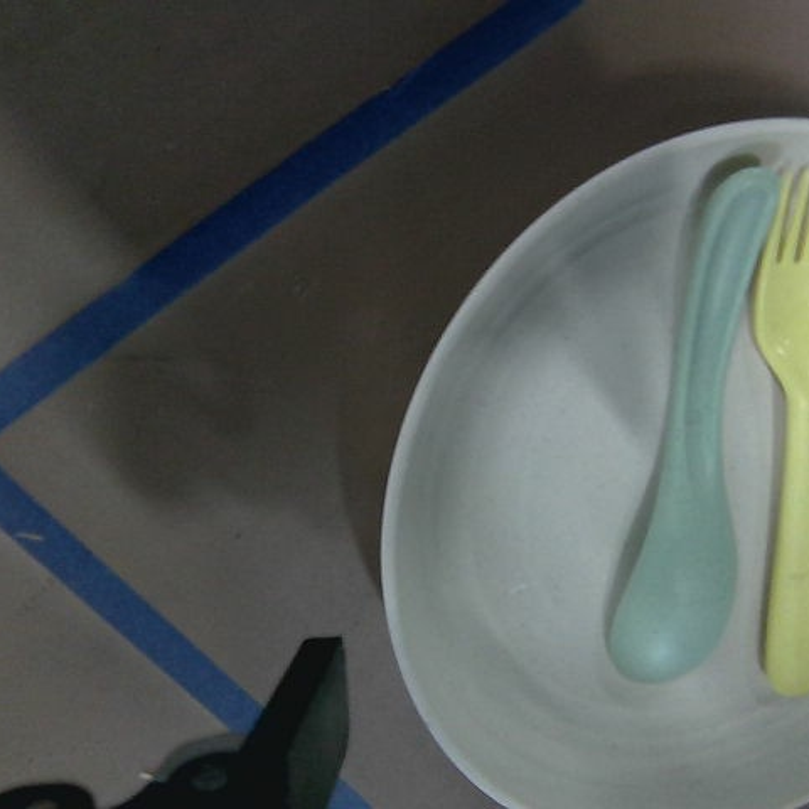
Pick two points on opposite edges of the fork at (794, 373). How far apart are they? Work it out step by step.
True span: about 15.4 cm
Endpoints: (784, 695), (802, 169)
Span in pixels = sqrt((802 - 784)^2 + (695 - 169)^2) = 526 px
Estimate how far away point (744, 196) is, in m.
0.191
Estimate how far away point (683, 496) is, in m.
0.209
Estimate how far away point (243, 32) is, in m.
0.154
